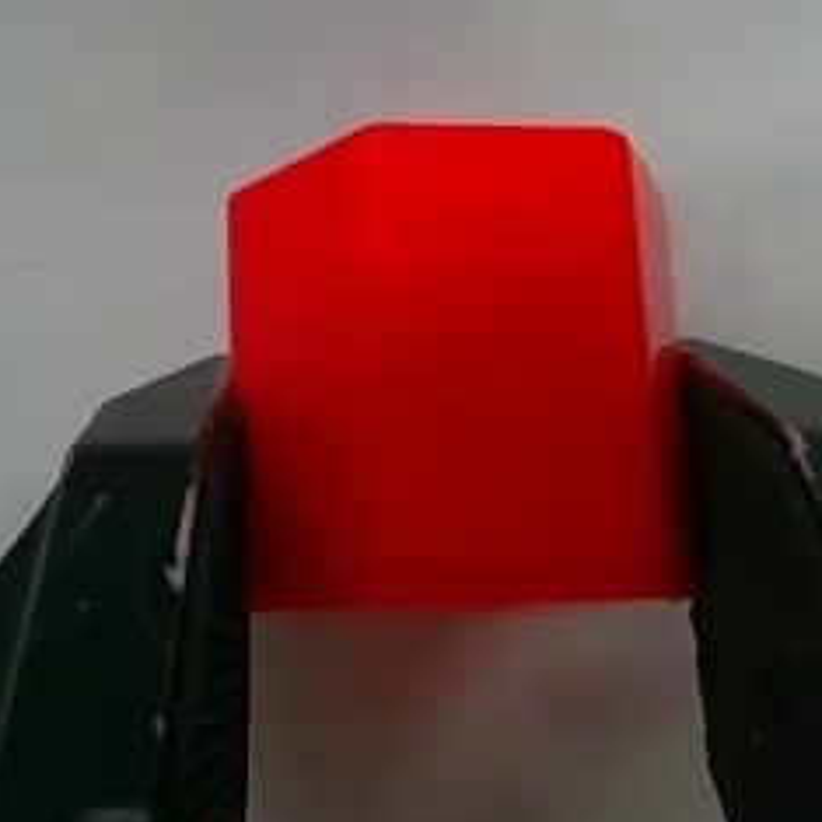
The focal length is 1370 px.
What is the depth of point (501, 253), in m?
0.087
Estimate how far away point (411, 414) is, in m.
0.084
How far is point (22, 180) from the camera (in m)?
0.109
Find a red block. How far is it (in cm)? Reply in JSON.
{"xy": [452, 288], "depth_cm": 8.7}
